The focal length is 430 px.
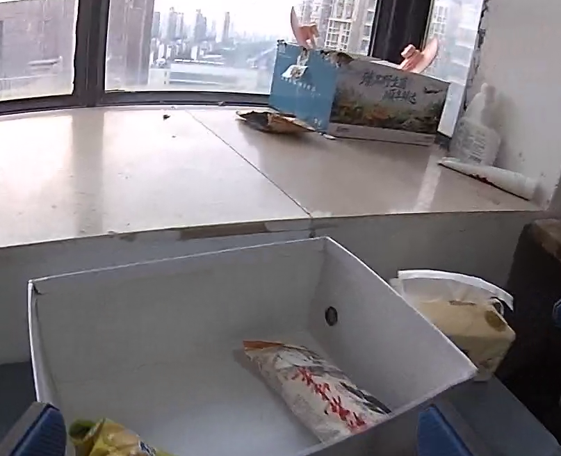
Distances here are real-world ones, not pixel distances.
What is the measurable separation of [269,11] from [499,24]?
1.664 ft

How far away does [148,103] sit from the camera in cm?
83.1

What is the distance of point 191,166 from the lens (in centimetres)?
52.6

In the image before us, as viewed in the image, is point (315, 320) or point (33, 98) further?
point (33, 98)

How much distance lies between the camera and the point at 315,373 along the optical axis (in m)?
0.353

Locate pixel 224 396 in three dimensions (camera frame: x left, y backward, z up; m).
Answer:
(0.050, -0.365, -0.153)

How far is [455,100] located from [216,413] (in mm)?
889

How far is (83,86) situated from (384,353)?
29.21 inches

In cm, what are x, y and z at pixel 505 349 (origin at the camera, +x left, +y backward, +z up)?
(-25.6, -42.0, -12.7)

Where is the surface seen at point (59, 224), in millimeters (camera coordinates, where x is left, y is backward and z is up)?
(197, -348, 7)

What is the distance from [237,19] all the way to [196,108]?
243 mm

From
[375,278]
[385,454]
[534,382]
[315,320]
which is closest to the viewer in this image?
[385,454]

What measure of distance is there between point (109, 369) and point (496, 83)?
866mm

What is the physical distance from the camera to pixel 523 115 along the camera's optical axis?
736 mm

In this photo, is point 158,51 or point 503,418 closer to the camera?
point 503,418

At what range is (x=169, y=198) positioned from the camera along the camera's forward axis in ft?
1.422

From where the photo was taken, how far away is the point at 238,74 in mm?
937

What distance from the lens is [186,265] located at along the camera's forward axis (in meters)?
0.359

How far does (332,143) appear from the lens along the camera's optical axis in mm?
749

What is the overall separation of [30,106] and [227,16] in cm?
45.8

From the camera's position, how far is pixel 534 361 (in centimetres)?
114.5

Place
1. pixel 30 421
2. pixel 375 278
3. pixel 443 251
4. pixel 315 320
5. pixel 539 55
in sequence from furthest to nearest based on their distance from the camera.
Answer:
pixel 539 55 > pixel 443 251 > pixel 315 320 > pixel 375 278 > pixel 30 421

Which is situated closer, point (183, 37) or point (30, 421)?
point (30, 421)
